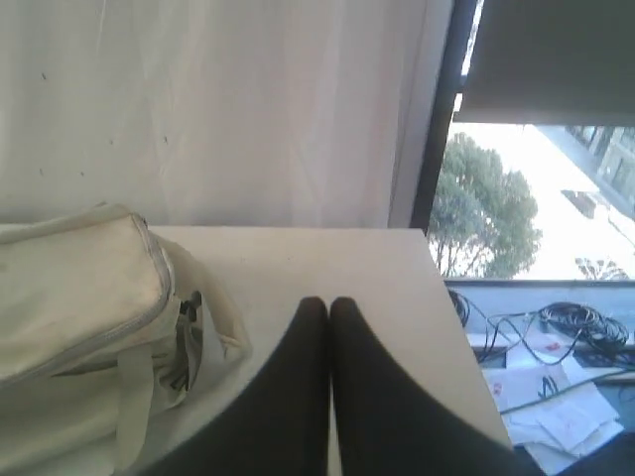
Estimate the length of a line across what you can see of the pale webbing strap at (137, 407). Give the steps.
Real size ~ 3.5 cm
Edges: (119, 407), (149, 408)
Size in the image = sqrt((149 - 119)**2 + (408 - 407)**2) = 30 px
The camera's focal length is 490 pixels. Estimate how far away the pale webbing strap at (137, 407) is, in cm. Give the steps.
Distance = focal length * real size / size in the image = 490 * 3.5 / 30 = 57.2 cm
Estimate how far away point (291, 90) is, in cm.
85.1
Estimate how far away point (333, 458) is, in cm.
58.2
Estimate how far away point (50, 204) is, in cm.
93.7
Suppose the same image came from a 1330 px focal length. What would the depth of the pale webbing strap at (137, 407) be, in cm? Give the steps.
Distance = focal length * real size / size in the image = 1330 * 3.5 / 30 = 155.2 cm
